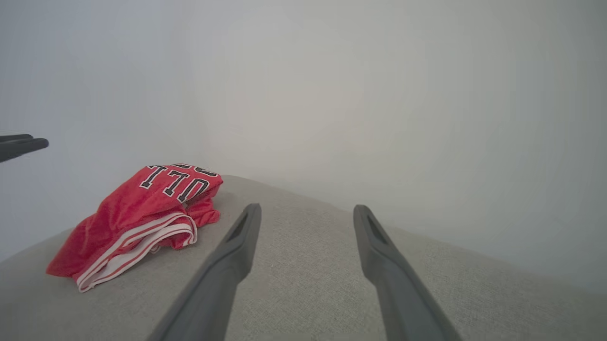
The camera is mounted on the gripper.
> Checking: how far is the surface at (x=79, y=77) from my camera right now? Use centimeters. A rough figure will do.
69 cm
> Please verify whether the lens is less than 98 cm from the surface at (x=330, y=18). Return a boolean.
true
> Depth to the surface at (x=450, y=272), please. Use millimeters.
283 mm
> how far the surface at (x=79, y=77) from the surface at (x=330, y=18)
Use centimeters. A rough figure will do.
79 cm
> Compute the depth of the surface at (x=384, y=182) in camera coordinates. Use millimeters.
487 mm
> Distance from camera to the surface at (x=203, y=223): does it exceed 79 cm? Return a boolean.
false
